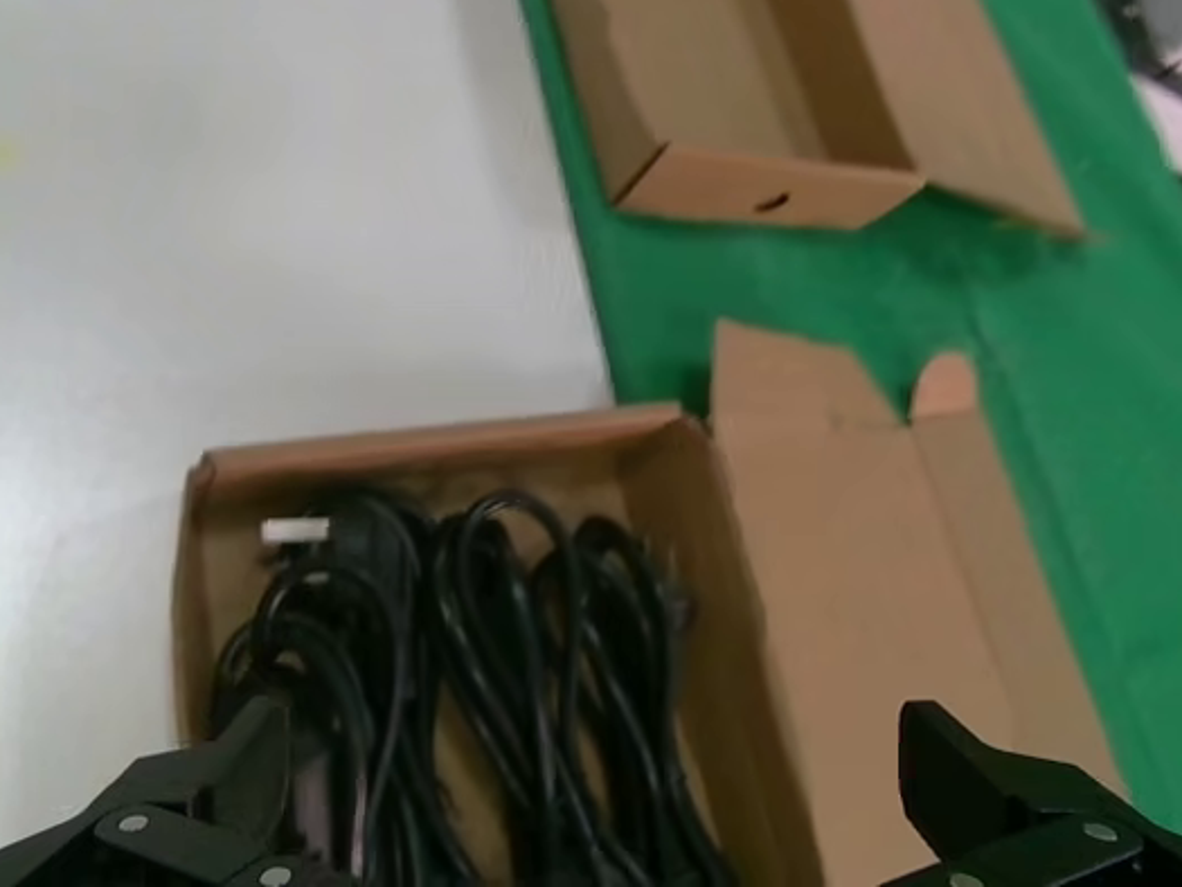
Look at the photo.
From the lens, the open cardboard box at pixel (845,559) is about 376 millimeters away.
